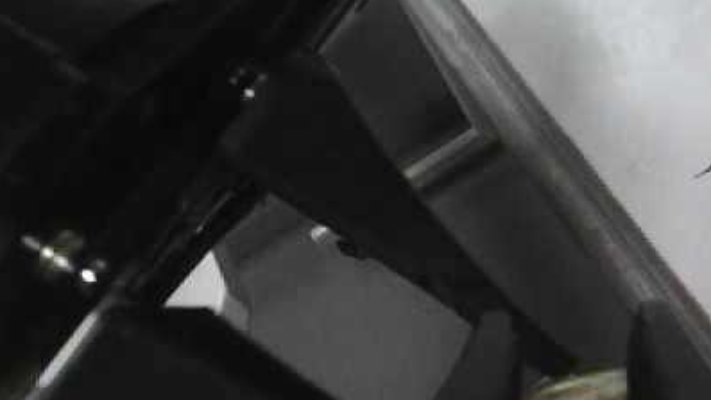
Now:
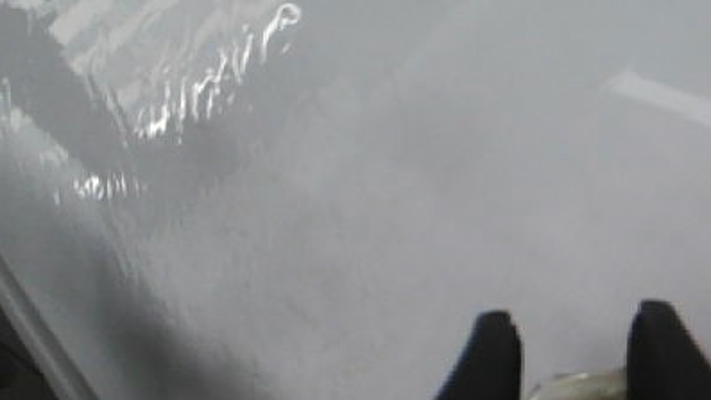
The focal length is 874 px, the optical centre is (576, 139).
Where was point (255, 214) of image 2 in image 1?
out of view
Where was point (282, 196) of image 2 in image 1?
out of view
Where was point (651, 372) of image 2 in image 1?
on the gripper
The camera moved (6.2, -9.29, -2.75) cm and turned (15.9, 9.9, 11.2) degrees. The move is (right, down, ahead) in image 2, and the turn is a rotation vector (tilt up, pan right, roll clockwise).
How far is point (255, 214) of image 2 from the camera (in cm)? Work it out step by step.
In image 1: out of view, so can't triangulate
Depth ≈ 27.7 cm
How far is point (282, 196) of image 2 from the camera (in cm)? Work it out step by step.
In image 1: out of view, so can't triangulate
Depth ≈ 26.8 cm
